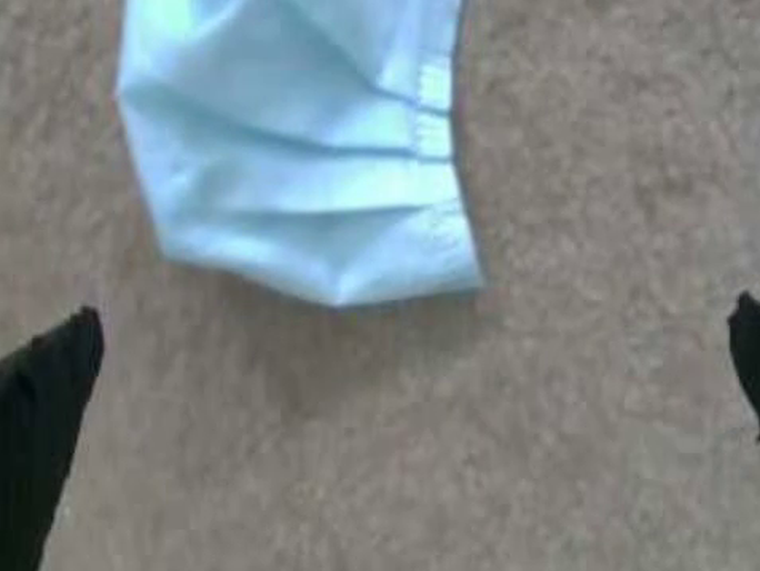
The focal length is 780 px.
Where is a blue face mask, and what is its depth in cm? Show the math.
Location: (308, 66)
Opposite edges: (123, 26), (458, 37)
Size in the image = sqrt((458 - 123)^2 + (37 - 26)^2) = 335 px
True size ≈ 7.8 cm
Depth = focal length * true size / size in the image = 780 * 7.8 / 335 = 18.2 cm
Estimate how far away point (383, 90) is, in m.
0.184
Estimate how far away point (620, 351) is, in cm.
18.5
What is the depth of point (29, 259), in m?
0.224
